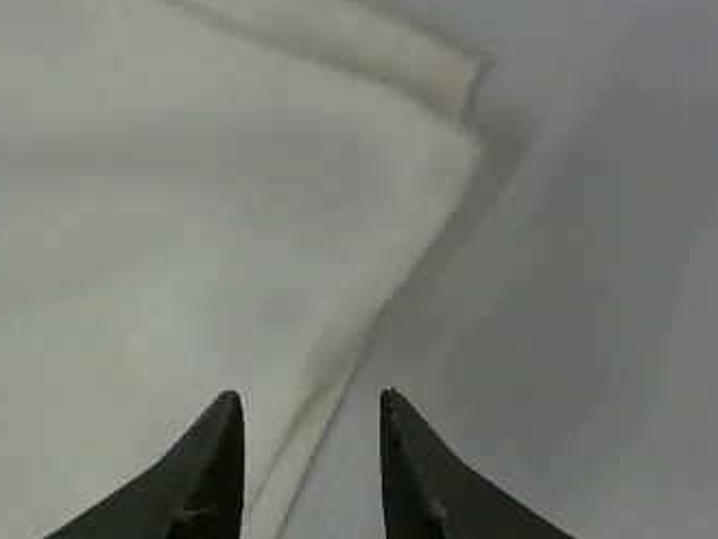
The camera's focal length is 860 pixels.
Query: From the camera, how far is the spot at 546,352? Round it.
Result: Roughly 19 centimetres.
Query: Which is farther from the spot the photo was taken from, the spot at 559,537 or the spot at 479,409?
Result: My answer is the spot at 479,409.
Query: Tell me the distance from the viewpoint to the spot at 651,134. Round it.
Result: Somewhere near 18 centimetres.
Query: Check whether the distance from the camera to the spot at 81,254 exceeds 10 centimetres. Yes or no?
Result: yes
